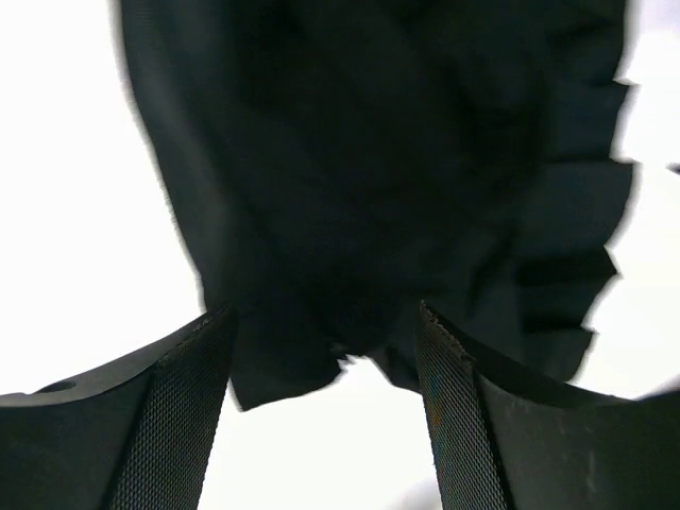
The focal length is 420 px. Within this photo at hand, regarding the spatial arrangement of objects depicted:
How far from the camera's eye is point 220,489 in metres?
0.390

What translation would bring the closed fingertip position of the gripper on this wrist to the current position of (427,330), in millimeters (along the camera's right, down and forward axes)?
(32, 4, -28)

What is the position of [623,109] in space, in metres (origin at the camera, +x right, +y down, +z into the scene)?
(0.193, -0.102, 0.282)

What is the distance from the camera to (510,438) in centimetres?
6.4

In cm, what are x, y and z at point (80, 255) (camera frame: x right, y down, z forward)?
(-17.7, -0.2, 28.2)

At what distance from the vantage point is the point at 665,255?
13.41 inches

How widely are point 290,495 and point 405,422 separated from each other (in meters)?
0.137

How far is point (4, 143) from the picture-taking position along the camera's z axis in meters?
0.249

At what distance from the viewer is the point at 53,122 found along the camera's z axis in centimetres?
24.7

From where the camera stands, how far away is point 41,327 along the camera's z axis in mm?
301

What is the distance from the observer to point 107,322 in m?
0.305

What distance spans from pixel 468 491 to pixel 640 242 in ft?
1.095

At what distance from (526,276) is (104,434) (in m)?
0.308

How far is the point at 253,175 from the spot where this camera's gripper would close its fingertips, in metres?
0.094

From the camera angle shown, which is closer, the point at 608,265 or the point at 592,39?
the point at 592,39

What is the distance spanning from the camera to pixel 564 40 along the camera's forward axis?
25.2cm

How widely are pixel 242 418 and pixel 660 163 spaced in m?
0.386

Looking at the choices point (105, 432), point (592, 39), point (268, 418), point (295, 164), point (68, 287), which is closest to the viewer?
point (105, 432)

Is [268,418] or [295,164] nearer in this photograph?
[295,164]

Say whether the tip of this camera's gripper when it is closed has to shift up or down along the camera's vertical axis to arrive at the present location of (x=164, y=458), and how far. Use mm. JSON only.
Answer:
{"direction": "down", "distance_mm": 26}

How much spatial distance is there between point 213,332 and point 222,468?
0.317 m

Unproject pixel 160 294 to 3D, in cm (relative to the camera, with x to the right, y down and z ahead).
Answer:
(-13.0, 2.6, 30.1)

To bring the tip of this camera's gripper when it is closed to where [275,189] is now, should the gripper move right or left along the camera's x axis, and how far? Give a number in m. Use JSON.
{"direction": "left", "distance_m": 0.027}

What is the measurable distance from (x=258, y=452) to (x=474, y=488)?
337 millimetres

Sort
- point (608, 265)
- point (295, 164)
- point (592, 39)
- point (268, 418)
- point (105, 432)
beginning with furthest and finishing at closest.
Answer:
point (268, 418), point (608, 265), point (592, 39), point (295, 164), point (105, 432)

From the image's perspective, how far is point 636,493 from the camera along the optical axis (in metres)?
0.042

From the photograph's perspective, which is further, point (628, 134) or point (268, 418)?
point (268, 418)
